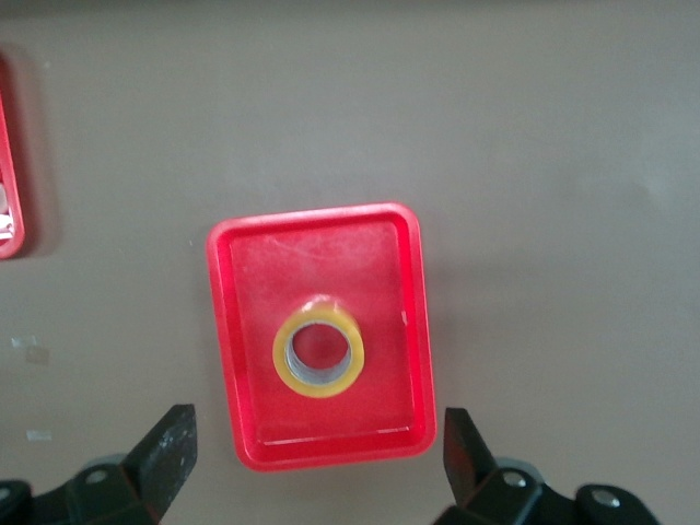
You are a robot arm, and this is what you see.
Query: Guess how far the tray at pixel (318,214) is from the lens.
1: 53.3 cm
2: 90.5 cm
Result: 1
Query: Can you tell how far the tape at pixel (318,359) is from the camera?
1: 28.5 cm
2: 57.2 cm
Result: 2
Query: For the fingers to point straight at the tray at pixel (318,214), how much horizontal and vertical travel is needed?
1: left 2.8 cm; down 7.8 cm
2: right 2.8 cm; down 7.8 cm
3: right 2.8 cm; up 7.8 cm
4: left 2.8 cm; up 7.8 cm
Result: 4
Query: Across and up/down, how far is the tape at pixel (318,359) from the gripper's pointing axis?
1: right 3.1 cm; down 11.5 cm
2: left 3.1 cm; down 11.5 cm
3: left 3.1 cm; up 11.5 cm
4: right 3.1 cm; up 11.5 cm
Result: 2
